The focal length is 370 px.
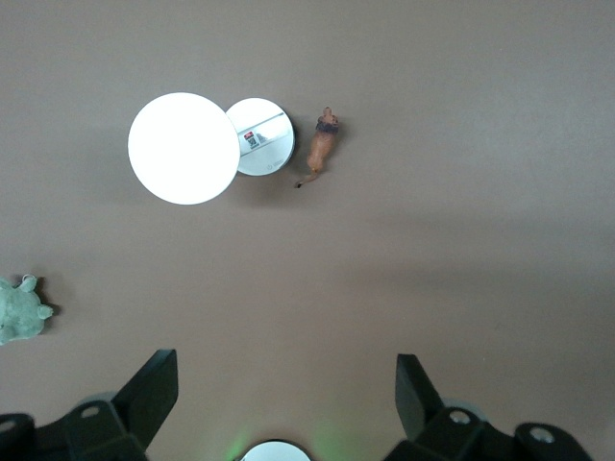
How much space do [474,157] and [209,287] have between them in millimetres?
501

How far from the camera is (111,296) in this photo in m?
0.67

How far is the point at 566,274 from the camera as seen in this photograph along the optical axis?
64.4cm

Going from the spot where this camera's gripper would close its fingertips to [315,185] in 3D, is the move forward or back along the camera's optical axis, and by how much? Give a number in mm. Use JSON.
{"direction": "forward", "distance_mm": 459}

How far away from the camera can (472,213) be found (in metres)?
0.63

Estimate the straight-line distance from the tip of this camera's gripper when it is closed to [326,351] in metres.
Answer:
0.54

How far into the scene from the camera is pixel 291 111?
23.66 inches

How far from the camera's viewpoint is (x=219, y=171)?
0.40m

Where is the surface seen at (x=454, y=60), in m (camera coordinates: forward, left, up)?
(0.582, -0.226, 0.273)

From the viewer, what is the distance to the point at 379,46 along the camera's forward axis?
22.82 inches

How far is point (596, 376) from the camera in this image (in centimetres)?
68.0

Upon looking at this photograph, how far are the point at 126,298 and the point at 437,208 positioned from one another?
1.870 feet

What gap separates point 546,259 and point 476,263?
0.398ft

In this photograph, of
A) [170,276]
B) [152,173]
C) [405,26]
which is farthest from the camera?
[170,276]

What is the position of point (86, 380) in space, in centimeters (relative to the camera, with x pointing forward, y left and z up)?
(70.1, 42.6, -27.8)

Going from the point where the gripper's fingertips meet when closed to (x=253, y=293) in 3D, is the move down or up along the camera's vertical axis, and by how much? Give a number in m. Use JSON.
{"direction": "down", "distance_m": 0.042}

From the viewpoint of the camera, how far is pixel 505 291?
0.65m

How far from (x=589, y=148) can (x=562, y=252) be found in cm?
17.6

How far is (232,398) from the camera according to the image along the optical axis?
2.303 ft

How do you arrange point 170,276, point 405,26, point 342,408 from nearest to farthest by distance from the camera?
1. point 405,26
2. point 170,276
3. point 342,408

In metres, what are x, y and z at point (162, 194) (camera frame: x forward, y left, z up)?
(0.400, 0.159, 0.043)

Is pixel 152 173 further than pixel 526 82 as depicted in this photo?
No

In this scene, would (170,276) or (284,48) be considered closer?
(284,48)

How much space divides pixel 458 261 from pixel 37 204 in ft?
2.41

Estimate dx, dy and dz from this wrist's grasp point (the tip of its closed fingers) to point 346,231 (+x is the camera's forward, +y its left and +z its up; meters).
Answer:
(0.473, -0.072, 0.067)

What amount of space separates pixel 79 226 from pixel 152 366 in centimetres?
62.0

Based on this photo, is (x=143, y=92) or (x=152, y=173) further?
(x=143, y=92)
